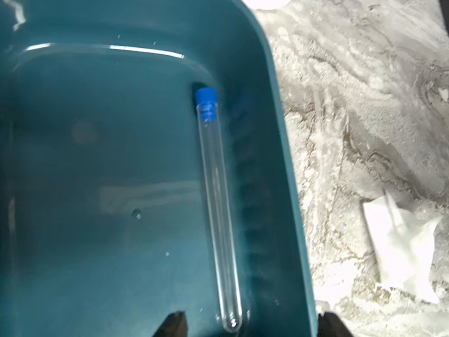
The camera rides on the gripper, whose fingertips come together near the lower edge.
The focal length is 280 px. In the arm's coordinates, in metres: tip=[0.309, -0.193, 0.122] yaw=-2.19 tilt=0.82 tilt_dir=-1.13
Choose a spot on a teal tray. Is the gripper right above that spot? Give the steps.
Teal tray: pixel (287, 178)
Going straight down, the gripper lands at: (179, 288)
Error right in the picture ~ 0.043 m
Error up in the picture ~ 0.062 m
Picture right, in the arm's axes = (cos(yaw), sin(yaw)) = (cos(-2.19), sin(-2.19)) = (-0.580, -0.814)
Picture up, in the arm's axes = (-sin(yaw), cos(yaw)) = (0.814, -0.580)
Move = error right * picture right + error up * picture up = 0.043 * (-0.580, -0.814) + 0.062 * (0.814, -0.580) = (0.026, -0.071) m
New position = tip + move = (0.309, -0.193) + (0.026, -0.071) = (0.335, -0.264) m
Length of the move = sqrt(0.026**2 + (-0.071)**2) = 0.076 m
Lined up (within 0.02 m)? 0.076 >= 0.02, so no
